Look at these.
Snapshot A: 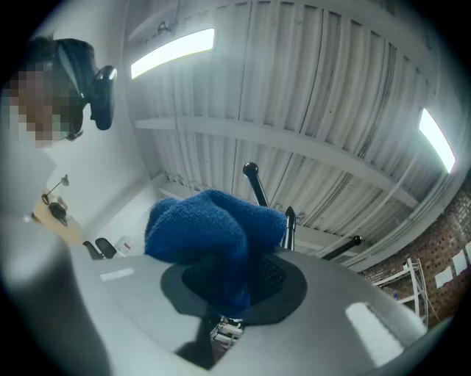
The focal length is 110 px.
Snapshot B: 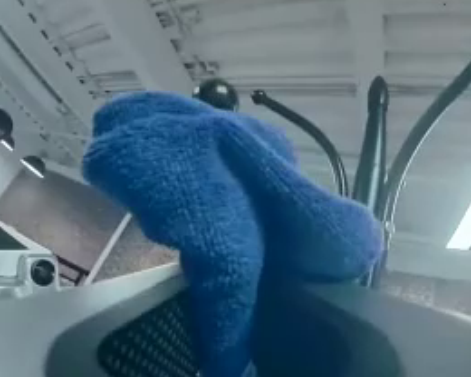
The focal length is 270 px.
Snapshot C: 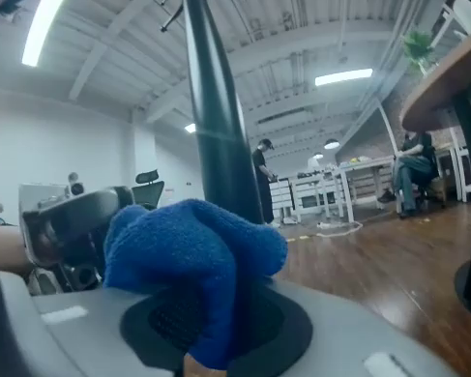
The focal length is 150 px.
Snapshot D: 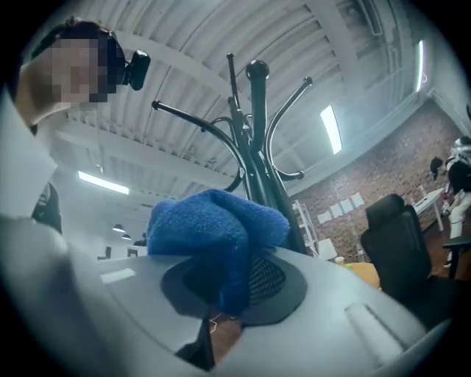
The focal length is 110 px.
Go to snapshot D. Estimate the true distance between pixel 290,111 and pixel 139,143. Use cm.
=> Roughly 271.2 centimeters in a straight line.
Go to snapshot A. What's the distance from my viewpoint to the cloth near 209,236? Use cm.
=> The cloth near 209,236 sits about 6.8 centimeters away.
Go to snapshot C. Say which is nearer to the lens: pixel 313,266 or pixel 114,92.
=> It looks like pixel 313,266 is nearer.
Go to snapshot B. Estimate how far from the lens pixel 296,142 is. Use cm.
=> Maybe 252.7 centimeters.
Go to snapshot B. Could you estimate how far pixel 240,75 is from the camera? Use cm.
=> Roughly 204.6 centimeters from the viewpoint.
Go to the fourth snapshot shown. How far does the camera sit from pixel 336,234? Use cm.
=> 194.4 centimeters, roughly.
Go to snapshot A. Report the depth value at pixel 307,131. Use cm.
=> Approximately 108.0 centimeters.
